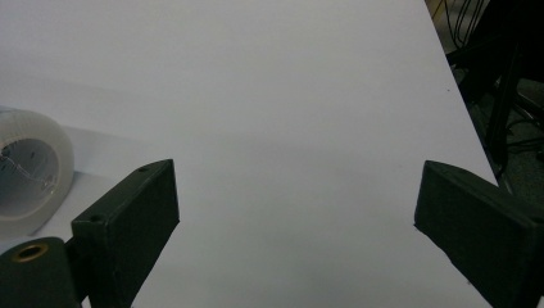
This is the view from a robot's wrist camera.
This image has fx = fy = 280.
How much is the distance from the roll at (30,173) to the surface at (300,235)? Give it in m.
Just about 0.141 m.

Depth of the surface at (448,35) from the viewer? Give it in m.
1.418 m.

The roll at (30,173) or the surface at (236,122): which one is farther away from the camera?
The surface at (236,122), by depth.

